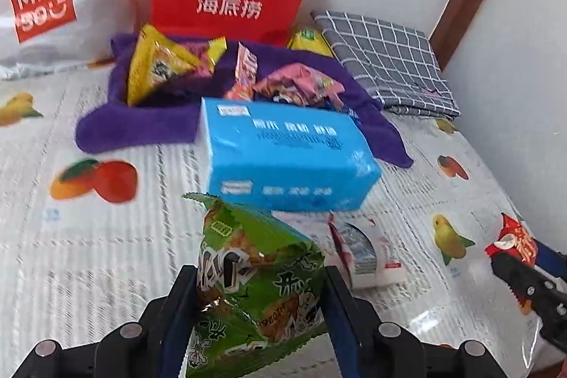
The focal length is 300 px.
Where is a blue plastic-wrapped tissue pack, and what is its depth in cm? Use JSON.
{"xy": [289, 161], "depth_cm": 22.8}
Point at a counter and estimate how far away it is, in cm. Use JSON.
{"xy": [21, 248], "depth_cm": 17.8}
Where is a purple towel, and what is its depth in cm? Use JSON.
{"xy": [147, 122], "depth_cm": 26.2}
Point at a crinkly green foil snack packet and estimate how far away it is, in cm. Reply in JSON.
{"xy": [257, 292], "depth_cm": 8.9}
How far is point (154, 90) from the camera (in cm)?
28.4
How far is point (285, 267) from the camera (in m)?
0.090
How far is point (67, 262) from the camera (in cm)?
18.6
